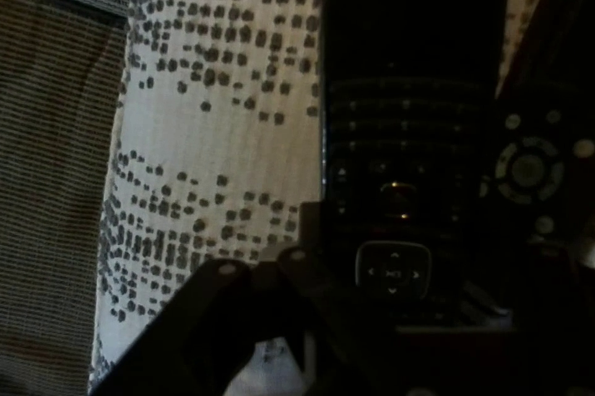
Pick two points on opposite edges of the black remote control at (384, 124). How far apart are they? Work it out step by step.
Physical size ~ 5.0 cm
Opposite edges: (323, 120), (481, 132)
Size in the image = sqrt((481 - 323)**2 + (132 - 120)**2) = 158 px
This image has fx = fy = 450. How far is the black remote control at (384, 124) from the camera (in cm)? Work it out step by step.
Depth = focal length * physical size / size in the image = 450 * 5.0 / 158 = 14.2 cm
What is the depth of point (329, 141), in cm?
14.9
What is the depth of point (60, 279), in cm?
41.6
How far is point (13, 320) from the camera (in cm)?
42.5
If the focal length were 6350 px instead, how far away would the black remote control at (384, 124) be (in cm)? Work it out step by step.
Depth = focal length * physical size / size in the image = 6350 * 5.0 / 158 = 200.9 cm
